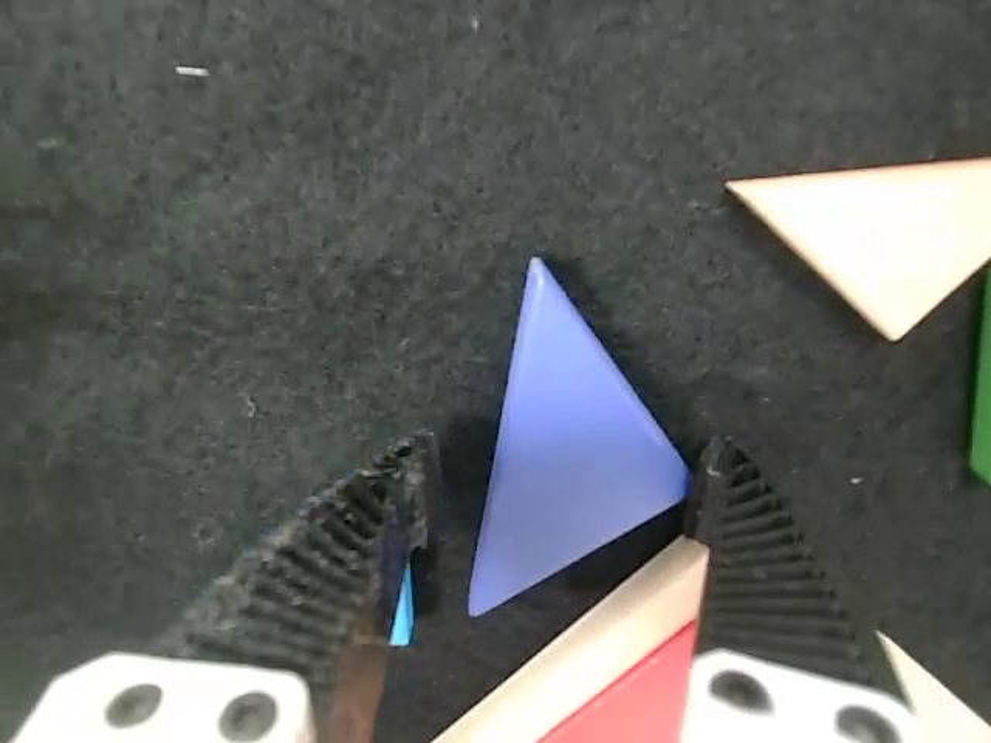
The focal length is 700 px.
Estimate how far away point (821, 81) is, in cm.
10.7
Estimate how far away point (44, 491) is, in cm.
13.4
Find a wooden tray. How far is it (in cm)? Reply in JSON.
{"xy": [620, 644], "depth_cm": 13.6}
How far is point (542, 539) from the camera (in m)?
0.123
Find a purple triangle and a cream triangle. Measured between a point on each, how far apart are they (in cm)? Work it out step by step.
Purple triangle: at (564, 420), depth ≈ 11.6 cm
Cream triangle: at (883, 234), depth ≈ 10.9 cm
Offset across the image ≈ 5.6 cm
Depth offset = 11.6 - 10.9 = 0.7 cm
Straight-line distance = √(offset across the image² + depth offset²) = √(5.6² + 0.7²) = 5.6 cm
